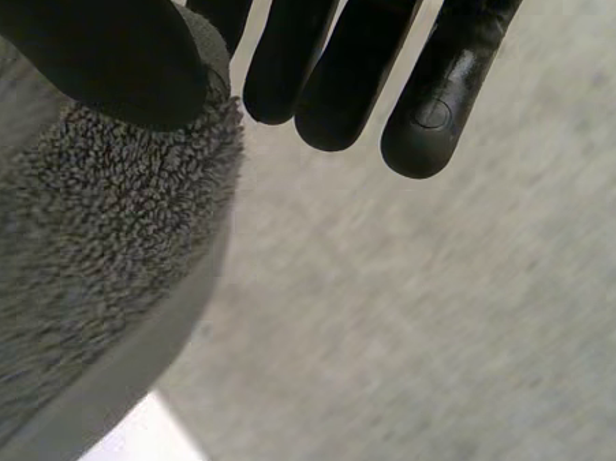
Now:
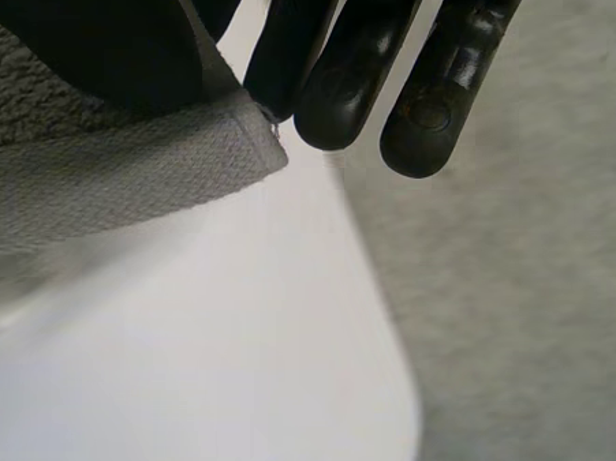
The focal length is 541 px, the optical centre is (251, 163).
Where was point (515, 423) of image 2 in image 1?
out of view
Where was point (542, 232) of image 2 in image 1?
[284, 354]
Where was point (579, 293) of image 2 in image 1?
[325, 392]
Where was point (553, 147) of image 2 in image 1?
[267, 291]
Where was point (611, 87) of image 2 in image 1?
[285, 240]
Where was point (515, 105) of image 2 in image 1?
[233, 269]
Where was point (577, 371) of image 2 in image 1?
[347, 453]
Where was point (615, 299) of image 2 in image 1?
[347, 387]
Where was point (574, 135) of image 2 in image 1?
[276, 279]
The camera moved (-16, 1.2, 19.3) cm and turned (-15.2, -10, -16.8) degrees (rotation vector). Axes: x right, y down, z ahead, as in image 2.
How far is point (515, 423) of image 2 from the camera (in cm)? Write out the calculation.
Match in image 1: out of view, so can't triangulate
Depth by eye ≈ 54.6 cm
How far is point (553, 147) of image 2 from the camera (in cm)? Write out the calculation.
Match in image 1: (267, 291)
Lens distortion: small
With the camera's turn undone = (267, 291) rotated by (15.2, 10, 16.8) degrees = (344, 161)
Parallax in x = 344 − 553 = -209 px
Pixels from centre = 344 − 251 = 93 px
Depth = (focal length × move right − pixels from centre × move ahead) / parallax = (541 × (-16) − 93 × 19.3) / (-209) = (-8656 − 1794.9) / (-209) = -10450.9 / (-209) = 50.0 cm
